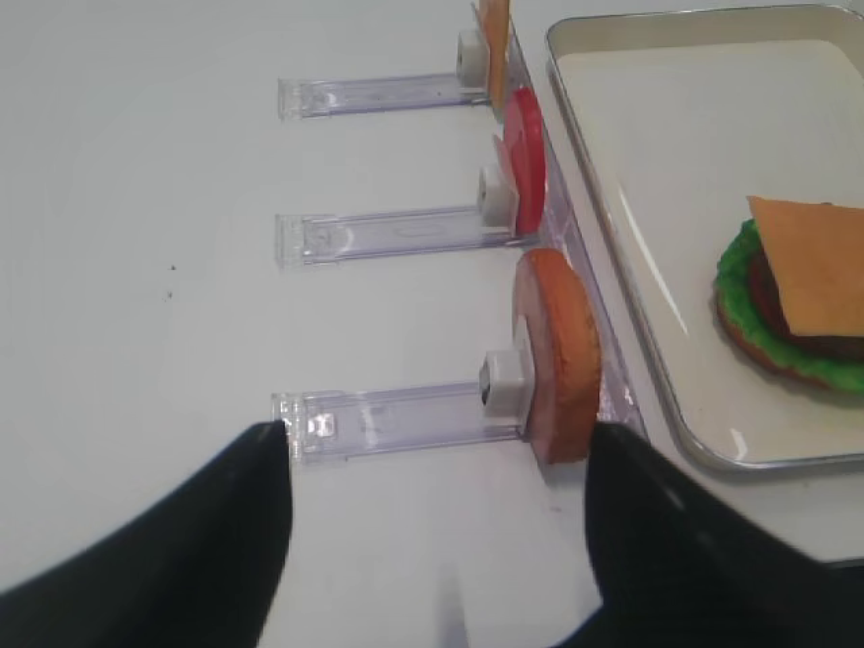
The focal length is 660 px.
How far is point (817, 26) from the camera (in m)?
0.503
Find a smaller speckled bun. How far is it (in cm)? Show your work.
Position in the image: (550, 296)
Edges: (547, 249), (572, 461)
Size in pixels = √((572 − 547)² + (461 − 249)²) = 213 px
True size ≈ 9.0 cm
Distance = focal length × true size / size in pixels = 660 × 9.0 / 213 = 27.9 cm
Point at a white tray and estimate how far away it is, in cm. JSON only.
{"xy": [697, 111], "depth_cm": 47.4}
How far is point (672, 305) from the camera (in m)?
0.378
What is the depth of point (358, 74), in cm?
52.5
